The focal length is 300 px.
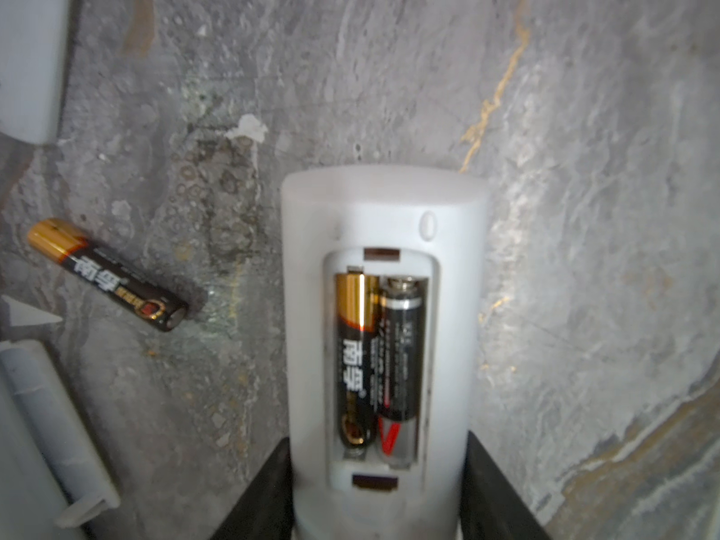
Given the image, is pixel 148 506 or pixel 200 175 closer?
pixel 200 175

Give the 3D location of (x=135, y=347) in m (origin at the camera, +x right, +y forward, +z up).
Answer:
(-0.072, 0.101, -0.024)

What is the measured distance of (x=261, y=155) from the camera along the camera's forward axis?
86 millimetres

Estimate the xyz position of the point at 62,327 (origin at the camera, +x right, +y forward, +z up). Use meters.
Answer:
(-0.096, 0.103, -0.018)

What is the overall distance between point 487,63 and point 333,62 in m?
0.039

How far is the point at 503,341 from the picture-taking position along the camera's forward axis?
0.283ft

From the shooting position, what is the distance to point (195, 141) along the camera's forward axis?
0.088 meters

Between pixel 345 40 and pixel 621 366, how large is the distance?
0.114m

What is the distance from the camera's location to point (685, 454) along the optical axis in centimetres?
8.5

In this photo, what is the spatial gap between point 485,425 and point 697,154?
88mm

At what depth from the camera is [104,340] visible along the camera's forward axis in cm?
10.2

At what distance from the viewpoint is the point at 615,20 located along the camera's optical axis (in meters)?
0.071

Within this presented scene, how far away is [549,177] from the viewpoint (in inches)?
3.08

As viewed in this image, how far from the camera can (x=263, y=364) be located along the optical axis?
0.316 feet

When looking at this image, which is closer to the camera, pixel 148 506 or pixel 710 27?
pixel 710 27

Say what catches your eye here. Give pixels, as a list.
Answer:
- remote (452, 326)

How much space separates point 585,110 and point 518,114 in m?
0.016

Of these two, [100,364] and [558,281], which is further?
[100,364]
